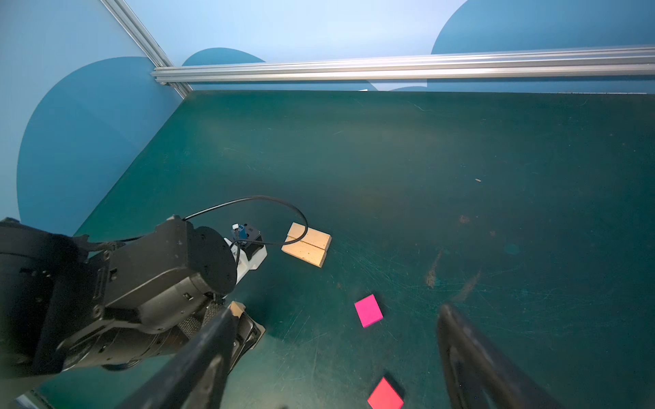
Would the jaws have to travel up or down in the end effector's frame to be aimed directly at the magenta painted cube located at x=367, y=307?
Down.

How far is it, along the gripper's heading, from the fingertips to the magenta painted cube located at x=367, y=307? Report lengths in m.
0.154 m.

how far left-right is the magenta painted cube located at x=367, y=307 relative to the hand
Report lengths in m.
Right by 0.054 m.

